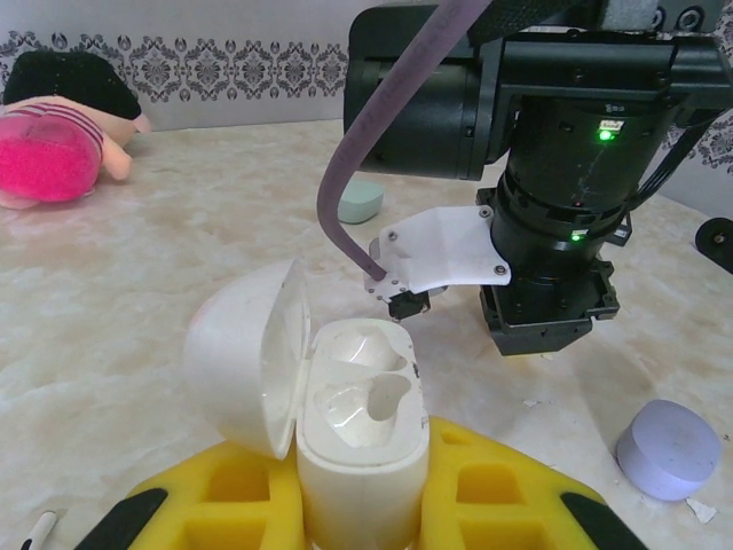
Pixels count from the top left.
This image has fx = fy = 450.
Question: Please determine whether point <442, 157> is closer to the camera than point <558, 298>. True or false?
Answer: true

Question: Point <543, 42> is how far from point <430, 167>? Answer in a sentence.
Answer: Measured in 3D, the distance from point <430, 167> to point <543, 42> is 2.4 inches.

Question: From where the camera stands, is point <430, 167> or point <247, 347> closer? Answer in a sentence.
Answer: Comparing point <430, 167> and point <247, 347>, the smaller distance from the camera belongs to point <247, 347>.

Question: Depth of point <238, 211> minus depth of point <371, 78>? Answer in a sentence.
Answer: Point <238, 211> is farther from the camera than point <371, 78> by 9.6 inches.

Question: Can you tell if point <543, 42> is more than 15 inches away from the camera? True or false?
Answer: false

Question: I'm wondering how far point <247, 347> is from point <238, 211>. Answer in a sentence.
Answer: Point <238, 211> and point <247, 347> sit about 14.9 inches from each other.

